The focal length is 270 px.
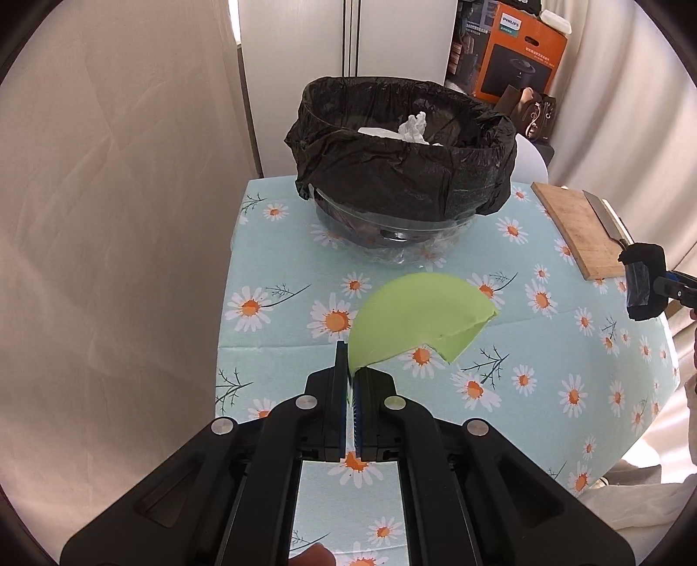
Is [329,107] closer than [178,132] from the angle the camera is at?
Yes

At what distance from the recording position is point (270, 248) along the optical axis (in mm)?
357

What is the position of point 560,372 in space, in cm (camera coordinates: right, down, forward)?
(29.1, 12.2, 26.7)

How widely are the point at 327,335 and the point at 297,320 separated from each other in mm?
39

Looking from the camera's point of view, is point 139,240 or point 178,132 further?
point 178,132

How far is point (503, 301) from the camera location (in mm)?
324

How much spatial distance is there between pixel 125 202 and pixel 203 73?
53.0 cm

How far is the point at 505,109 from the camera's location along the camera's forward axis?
0.816m

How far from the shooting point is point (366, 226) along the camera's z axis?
0.280 m

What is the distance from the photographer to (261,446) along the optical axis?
5.7 centimetres

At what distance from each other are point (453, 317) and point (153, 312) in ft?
1.693

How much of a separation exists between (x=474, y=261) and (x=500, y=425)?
22.7 centimetres

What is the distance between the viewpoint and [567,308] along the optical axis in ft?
1.051

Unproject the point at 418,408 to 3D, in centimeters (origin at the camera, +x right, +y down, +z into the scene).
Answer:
(2.2, 3.8, 7.4)

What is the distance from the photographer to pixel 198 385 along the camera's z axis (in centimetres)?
54.3

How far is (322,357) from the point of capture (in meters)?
0.281

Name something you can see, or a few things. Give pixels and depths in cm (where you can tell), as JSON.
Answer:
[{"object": "bin", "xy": [405, 174], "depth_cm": 19.9}, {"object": "curtain", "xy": [109, 218]}]

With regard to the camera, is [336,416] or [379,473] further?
[379,473]
